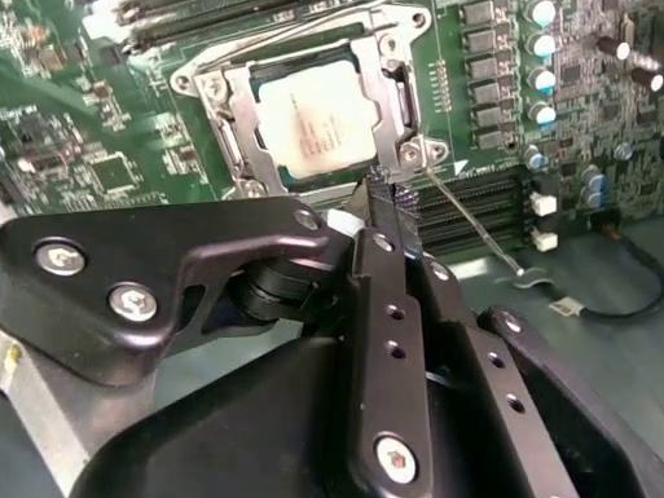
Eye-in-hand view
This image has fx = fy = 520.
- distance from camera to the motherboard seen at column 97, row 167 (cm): 22.1
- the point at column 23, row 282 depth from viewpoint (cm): 6.5
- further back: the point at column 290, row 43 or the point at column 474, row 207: point at column 474, row 207
